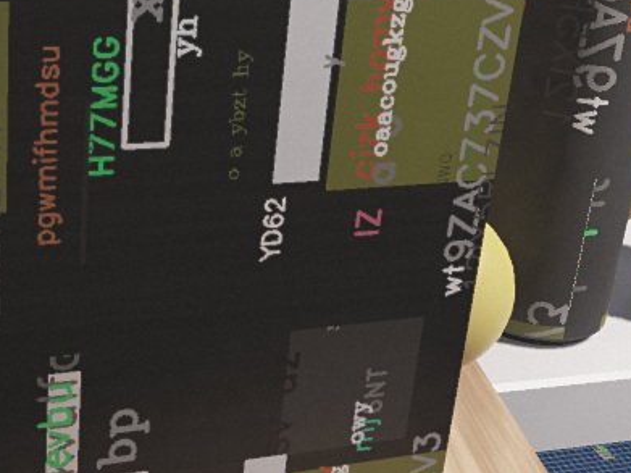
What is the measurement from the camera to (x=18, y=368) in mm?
244

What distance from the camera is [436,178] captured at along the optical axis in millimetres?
264

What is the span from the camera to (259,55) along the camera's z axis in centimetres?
23.7

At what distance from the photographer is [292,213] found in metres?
0.254

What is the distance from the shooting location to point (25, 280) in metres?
0.237

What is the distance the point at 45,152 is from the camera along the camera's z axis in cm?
22.8

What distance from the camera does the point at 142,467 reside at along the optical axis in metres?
0.265

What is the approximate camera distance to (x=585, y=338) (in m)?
0.466

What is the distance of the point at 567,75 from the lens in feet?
1.385
